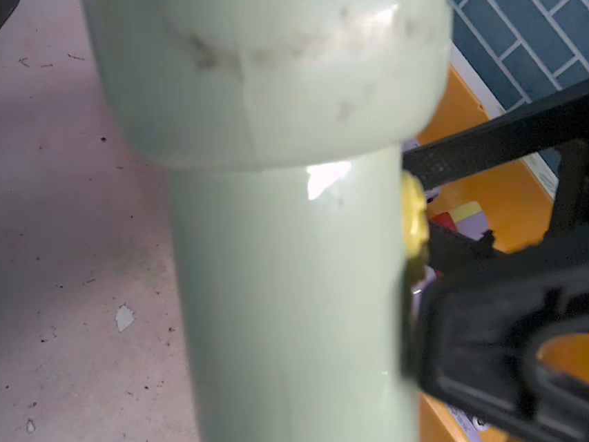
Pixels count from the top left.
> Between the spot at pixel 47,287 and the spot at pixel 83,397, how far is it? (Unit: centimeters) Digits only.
5.4
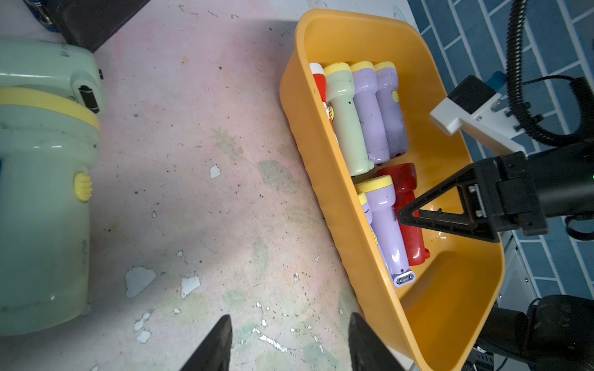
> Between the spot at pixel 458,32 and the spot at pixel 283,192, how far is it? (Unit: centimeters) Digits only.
56.3
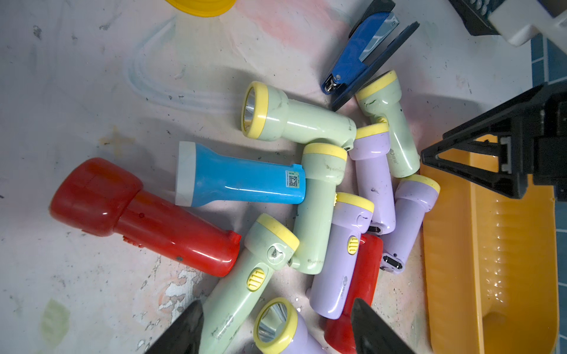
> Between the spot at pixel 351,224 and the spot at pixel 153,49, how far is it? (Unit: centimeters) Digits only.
23.9
